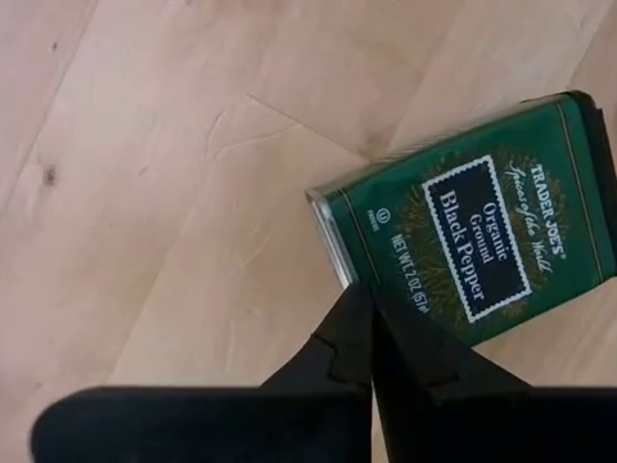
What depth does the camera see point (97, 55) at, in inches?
4.7 in

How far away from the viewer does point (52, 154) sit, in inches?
4.8 in

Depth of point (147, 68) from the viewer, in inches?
4.8 in

